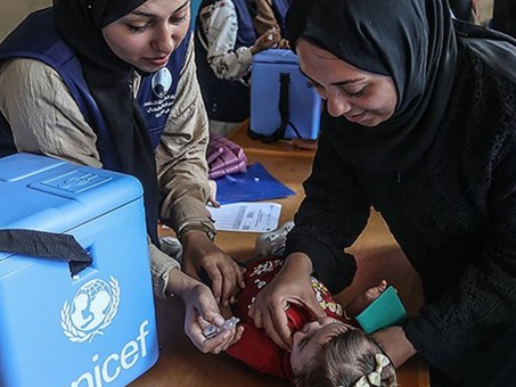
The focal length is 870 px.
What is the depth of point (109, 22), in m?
1.65
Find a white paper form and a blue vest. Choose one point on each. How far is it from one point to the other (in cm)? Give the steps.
White paper form: pixel (246, 216), depth ≈ 220.4 cm
Blue vest: pixel (74, 79), depth ≈ 162.5 cm
Offset in the image plane ≈ 37.6 cm
Depth offset = 220.4 - 162.5 = 57.9 cm
Total distance = √(offset in the image plane² + depth offset²) = √(37.6² + 57.9²) = 69.0 cm
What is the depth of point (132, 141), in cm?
177.3
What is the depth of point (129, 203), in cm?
139.7
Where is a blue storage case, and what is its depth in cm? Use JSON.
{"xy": [21, 297], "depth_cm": 124.9}
